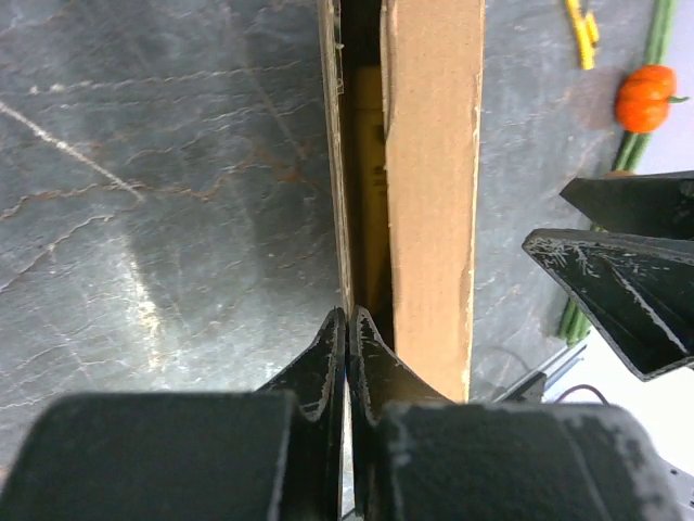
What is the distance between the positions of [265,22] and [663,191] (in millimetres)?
223

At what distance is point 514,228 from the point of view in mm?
446

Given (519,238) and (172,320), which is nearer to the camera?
(172,320)

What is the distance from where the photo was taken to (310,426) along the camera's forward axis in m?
0.044

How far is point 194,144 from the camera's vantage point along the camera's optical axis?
0.634 feet

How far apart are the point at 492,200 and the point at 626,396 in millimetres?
595

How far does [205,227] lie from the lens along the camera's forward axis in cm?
20.8

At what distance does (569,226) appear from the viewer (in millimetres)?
560

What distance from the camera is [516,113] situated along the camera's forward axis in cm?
38.4

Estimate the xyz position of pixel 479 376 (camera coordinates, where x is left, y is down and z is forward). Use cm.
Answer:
(-14.6, 13.2, 49.0)

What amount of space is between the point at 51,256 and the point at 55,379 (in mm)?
54

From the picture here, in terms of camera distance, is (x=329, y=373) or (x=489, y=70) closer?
(x=329, y=373)

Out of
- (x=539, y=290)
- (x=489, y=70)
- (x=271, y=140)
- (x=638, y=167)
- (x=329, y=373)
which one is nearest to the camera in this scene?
(x=329, y=373)

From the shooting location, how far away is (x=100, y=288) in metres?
0.182

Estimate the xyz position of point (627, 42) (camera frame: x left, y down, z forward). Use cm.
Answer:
(-34.1, -27.2, 52.4)

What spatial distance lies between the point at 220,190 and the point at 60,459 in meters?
0.190

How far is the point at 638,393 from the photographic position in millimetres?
744
